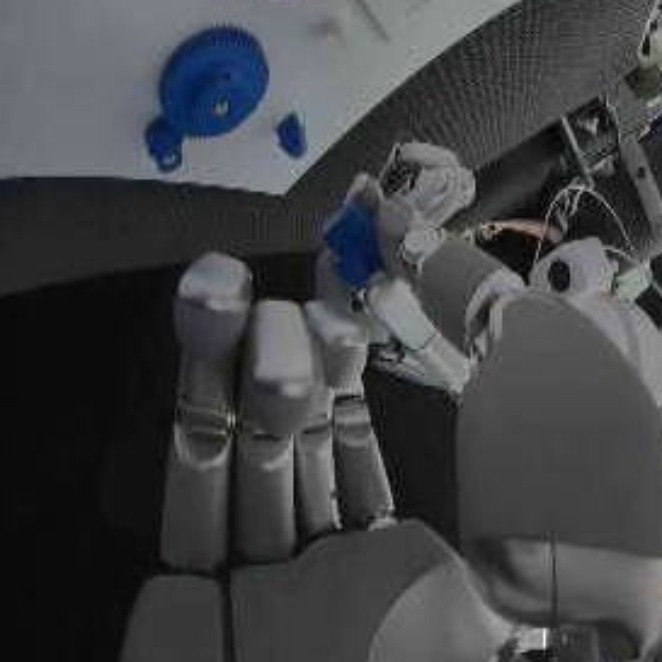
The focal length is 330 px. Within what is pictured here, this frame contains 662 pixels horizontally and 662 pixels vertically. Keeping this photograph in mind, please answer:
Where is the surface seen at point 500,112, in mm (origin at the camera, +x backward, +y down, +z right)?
(-390, -258, 235)

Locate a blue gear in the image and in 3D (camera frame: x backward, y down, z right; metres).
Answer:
(202, 78), at (-0.144, -0.101, -0.069)

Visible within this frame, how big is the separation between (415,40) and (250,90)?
0.426ft

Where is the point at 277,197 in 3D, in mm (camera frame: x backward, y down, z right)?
(-345, -115, -60)

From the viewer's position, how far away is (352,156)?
343mm

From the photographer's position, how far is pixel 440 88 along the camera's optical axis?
0.925 ft

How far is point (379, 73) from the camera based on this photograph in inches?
8.92

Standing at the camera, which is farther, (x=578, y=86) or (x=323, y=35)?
(x=578, y=86)

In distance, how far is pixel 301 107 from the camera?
0.741 feet

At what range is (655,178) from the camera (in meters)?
0.81

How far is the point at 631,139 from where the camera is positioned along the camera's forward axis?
32.80 inches

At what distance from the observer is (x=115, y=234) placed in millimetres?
234

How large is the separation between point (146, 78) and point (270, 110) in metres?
0.09

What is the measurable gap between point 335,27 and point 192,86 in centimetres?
8.8

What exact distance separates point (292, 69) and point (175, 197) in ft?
0.41

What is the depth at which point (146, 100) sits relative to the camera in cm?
14.8

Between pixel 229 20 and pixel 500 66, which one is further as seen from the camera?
pixel 500 66

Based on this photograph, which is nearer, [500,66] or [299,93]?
[299,93]
